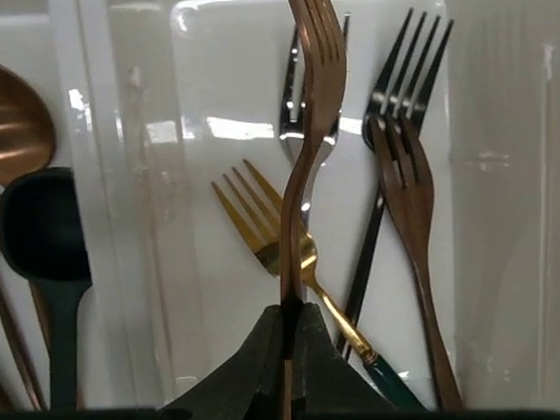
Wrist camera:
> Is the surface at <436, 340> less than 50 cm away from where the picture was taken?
Yes.
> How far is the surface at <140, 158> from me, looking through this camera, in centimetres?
Estimated at 14.9 cm.
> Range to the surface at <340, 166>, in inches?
Around 9.1 in.
